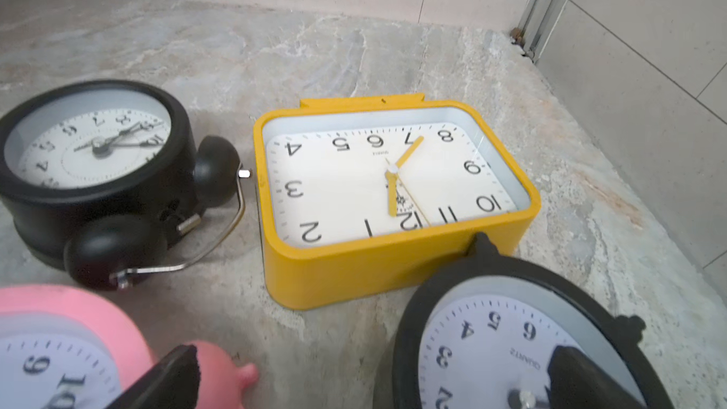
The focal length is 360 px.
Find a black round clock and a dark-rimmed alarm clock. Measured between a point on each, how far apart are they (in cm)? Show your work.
Black round clock: at (461, 381), depth ≈ 13.1 cm
Dark-rimmed alarm clock: at (96, 170), depth ≈ 16.1 cm
Offset in the image plane ≈ 17.2 cm
Depth offset = 16.1 − 13.1 = 3.0 cm
Distance = √(offset in the image plane² + depth offset²) = √(17.2² + 3.0²) = 17.5 cm
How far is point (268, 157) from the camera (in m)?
0.203
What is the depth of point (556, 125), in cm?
33.0
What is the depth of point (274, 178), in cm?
19.3
